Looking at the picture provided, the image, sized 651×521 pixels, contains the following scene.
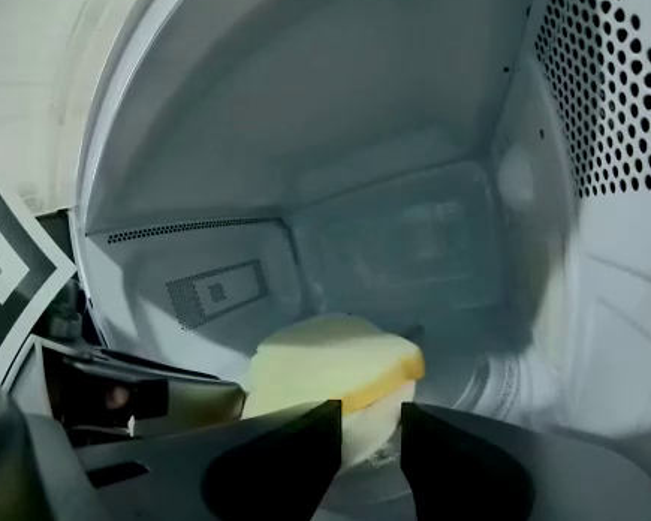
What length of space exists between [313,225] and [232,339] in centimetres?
18.6

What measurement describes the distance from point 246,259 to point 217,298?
67 millimetres

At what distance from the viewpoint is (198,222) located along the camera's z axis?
9.61 inches

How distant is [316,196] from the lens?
0.970 ft

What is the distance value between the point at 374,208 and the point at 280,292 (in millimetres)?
183

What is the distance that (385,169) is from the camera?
235mm

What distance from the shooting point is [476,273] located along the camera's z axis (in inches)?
8.54

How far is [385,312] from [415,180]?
17.3 centimetres

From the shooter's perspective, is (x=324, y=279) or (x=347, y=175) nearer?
(x=347, y=175)

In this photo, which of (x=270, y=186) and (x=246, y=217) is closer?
(x=270, y=186)

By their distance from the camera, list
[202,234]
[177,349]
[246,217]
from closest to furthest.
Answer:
[177,349]
[202,234]
[246,217]

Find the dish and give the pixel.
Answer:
[370,431]

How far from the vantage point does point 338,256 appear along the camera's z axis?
320 mm

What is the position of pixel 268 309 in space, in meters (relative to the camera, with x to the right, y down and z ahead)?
(-0.082, 0.068, 0.320)

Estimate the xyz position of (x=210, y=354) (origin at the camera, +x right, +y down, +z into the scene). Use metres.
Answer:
(-0.133, 0.100, 0.236)

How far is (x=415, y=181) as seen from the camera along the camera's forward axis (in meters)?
0.240

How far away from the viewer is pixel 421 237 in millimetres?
250

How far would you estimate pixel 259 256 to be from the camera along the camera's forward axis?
1.079ft
